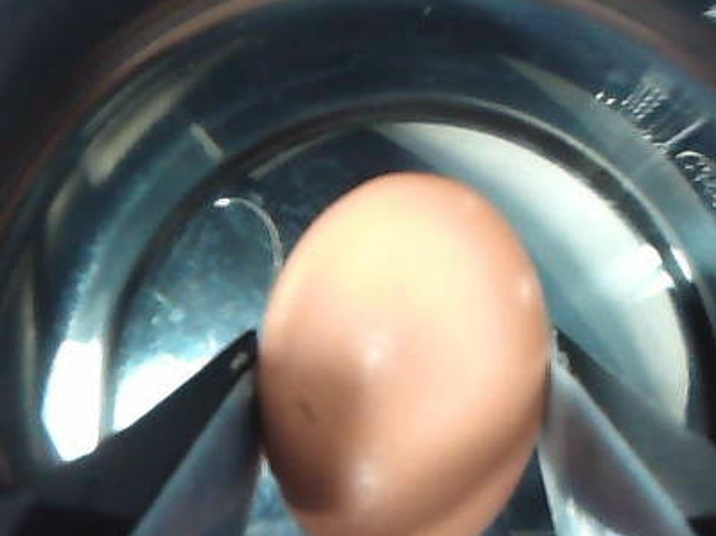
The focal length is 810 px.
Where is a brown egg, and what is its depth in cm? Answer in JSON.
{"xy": [406, 330], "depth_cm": 10.3}
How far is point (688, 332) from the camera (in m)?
0.189
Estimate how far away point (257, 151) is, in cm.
19.0
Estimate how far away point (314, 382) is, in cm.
10.4
